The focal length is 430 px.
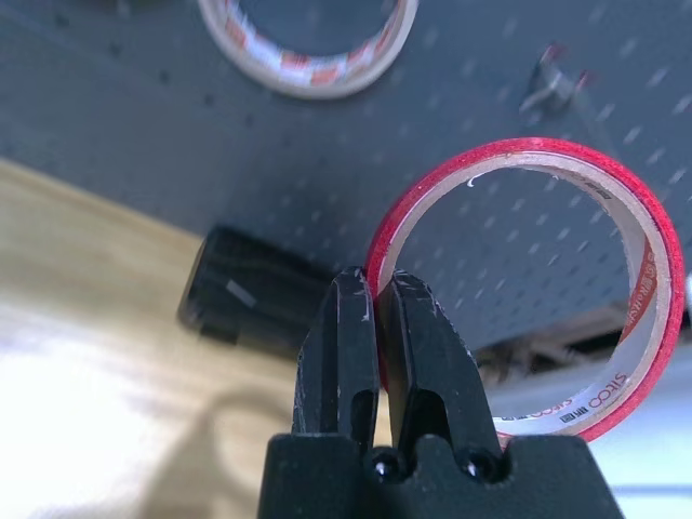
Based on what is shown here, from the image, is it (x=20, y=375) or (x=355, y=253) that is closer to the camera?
(x=20, y=375)

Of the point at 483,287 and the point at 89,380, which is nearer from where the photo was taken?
the point at 89,380

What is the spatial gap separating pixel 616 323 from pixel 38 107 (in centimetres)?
128.2

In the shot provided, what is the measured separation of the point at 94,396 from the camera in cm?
26.9

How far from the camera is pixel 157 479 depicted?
26.7cm

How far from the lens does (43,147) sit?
282 mm

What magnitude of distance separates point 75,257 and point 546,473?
1.059 feet

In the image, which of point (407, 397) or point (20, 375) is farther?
point (20, 375)

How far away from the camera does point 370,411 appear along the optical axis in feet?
0.275

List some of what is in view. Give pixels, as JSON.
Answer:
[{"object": "red tape ring", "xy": [649, 358]}]

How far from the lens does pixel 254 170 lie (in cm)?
28.4

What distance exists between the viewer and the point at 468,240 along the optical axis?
32.4 cm

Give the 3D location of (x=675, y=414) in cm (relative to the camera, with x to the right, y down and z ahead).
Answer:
(36.2, 16.6, 45.3)

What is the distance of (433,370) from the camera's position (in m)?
0.087

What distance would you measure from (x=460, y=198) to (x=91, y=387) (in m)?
0.268

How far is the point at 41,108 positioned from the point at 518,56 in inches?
10.65

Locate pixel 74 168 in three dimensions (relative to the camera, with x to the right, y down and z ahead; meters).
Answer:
(-0.184, -0.064, 0.297)

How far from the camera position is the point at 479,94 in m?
0.222
